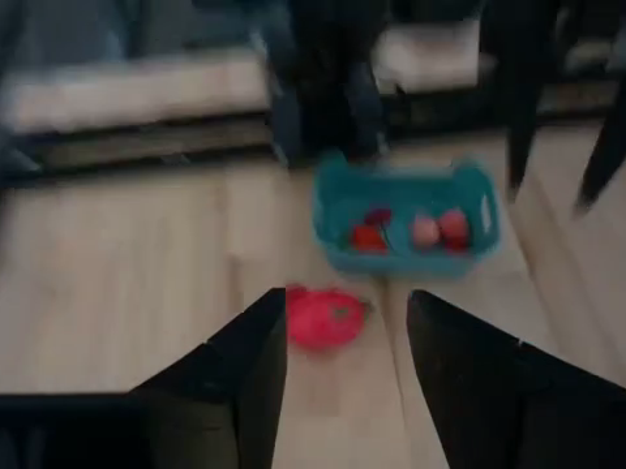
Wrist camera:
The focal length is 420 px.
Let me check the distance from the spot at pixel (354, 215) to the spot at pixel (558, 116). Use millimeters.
Measured in 3D, the distance from the spot at pixel (354, 215) to the spot at pixel (558, 116) is 269 millimeters.
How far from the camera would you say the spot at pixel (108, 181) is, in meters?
The z-distance from the camera to the spot at pixel (108, 181) is 0.471 meters.
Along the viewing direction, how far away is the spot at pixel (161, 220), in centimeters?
The spot at pixel (161, 220) has a depth from the camera of 44.0 centimeters.
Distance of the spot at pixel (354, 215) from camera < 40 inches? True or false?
true
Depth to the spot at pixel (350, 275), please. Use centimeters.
Seen from the camera, the spot at pixel (350, 275) lies at a depth of 39.7 centimeters.
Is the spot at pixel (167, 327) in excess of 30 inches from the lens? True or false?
false
